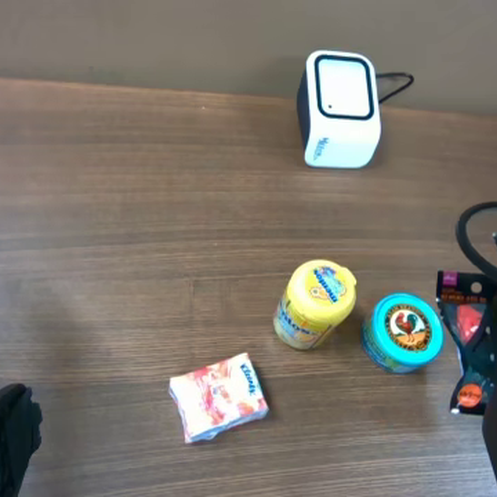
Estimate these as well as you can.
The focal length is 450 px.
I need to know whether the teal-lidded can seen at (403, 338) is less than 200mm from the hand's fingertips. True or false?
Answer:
False.
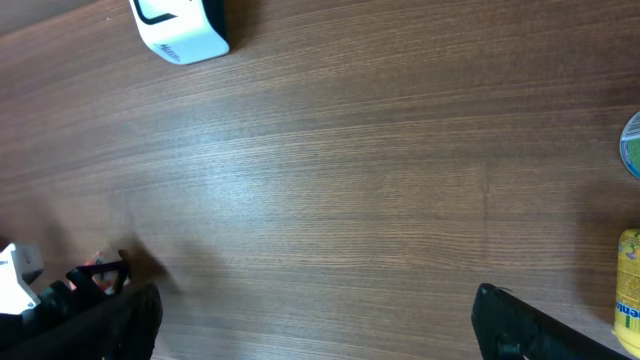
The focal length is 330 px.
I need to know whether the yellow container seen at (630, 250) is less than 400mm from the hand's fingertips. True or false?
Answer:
True.
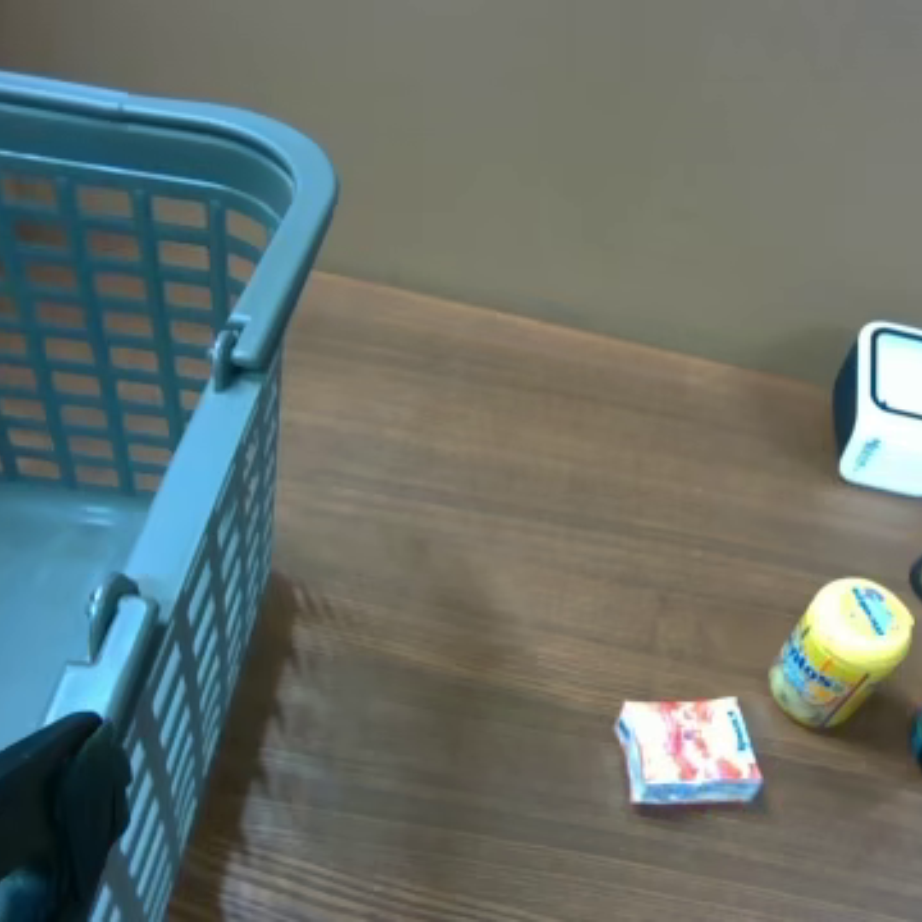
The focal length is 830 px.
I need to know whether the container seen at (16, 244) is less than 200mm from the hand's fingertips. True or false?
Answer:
False.
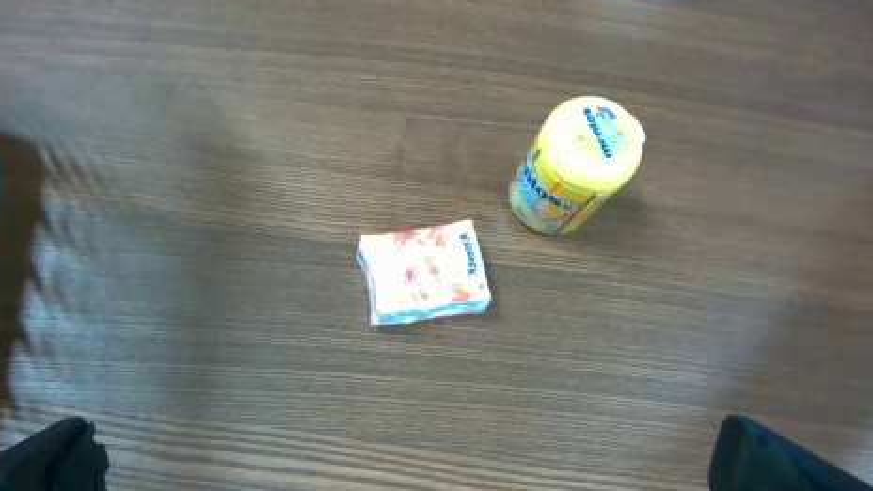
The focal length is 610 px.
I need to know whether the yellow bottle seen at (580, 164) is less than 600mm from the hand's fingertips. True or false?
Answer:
True.
